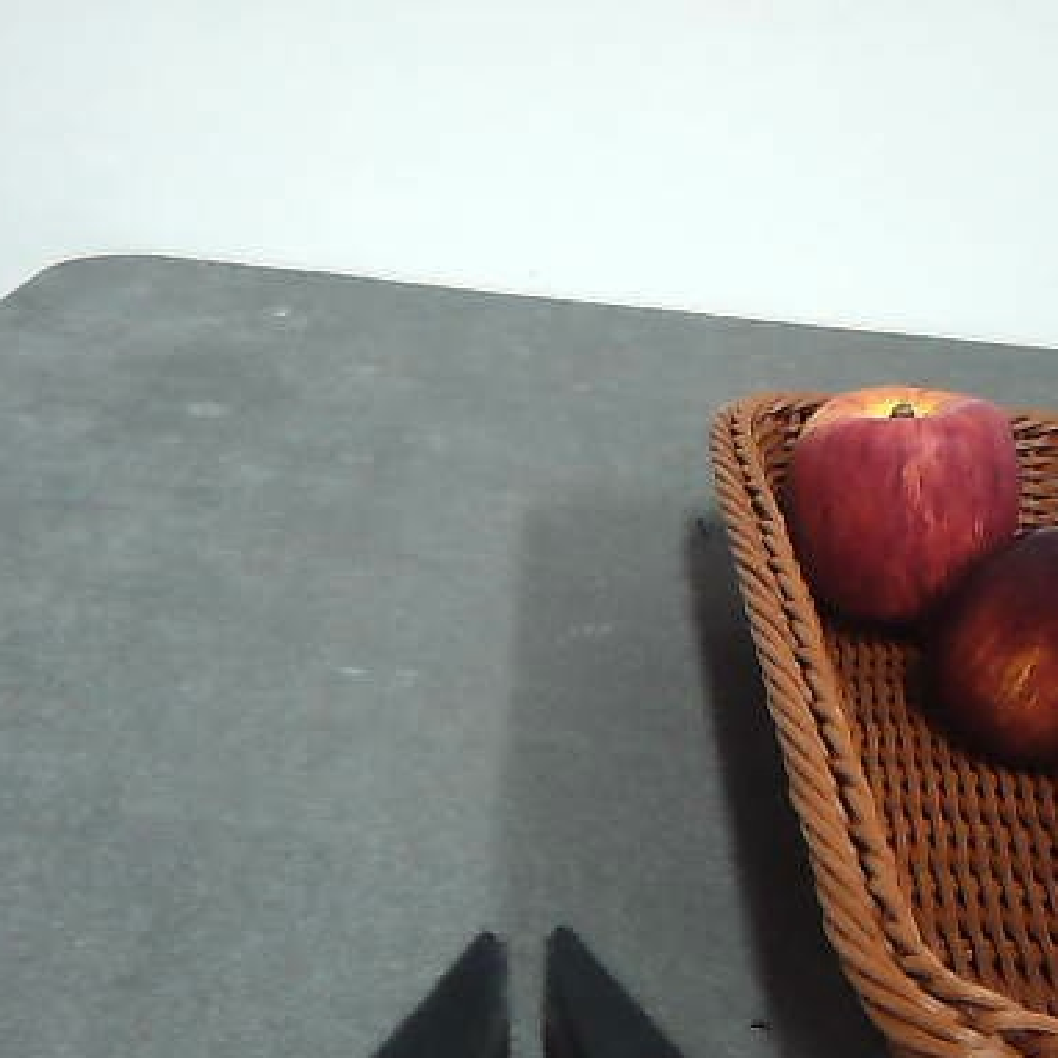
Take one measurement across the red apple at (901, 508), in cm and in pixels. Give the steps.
Real span ≈ 7.5 cm
Opposite edges: (901, 386), (901, 624)
Span in pixels = 624 − 386 = 238 px
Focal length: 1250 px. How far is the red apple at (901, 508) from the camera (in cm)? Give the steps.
Depth = focal length × real span / span in pixels = 1250 × 7.5 / 238 = 39.4 cm
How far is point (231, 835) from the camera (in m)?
0.309
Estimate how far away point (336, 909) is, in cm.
29.1
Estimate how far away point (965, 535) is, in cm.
36.5
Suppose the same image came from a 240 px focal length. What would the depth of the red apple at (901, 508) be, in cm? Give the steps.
Depth = focal length × real span / span in pixels = 240 × 7.5 / 238 = 7.6 cm
